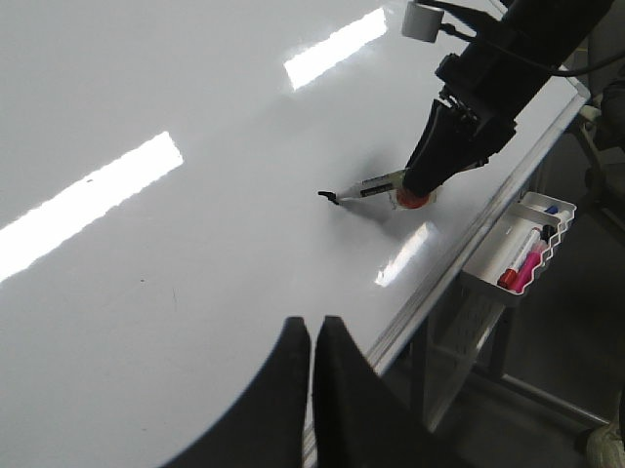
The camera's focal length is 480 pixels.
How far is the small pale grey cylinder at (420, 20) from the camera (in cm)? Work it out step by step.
Real span ~ 2.6 cm
Edges: (404, 16), (440, 27)
Span in pixels = sqrt((440 - 404)**2 + (27 - 16)**2) = 38 px
Distance = focal length * real span / span in pixels = 480 * 2.6 / 38 = 32.8 cm
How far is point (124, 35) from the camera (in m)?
0.404
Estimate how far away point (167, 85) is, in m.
0.402
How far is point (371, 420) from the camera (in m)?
0.071
